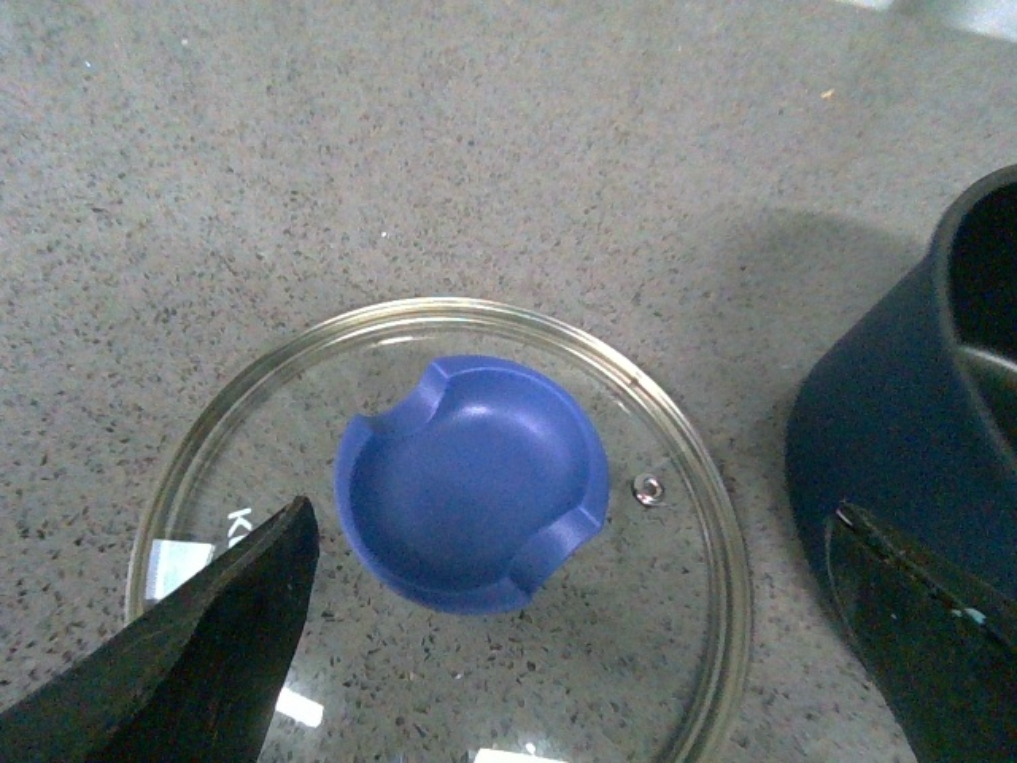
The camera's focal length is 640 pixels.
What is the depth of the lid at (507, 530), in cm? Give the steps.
Real size ≈ 17.3 cm
Edge pixels: (140, 530), (738, 530)
Size in pixels = 738 − 140 = 598 px
Depth = focal length × real size ÷ size in pixels = 640 × 17.3 ÷ 598 = 18.5 cm
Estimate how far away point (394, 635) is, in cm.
16.8
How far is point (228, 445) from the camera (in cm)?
18.8
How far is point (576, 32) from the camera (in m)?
0.350
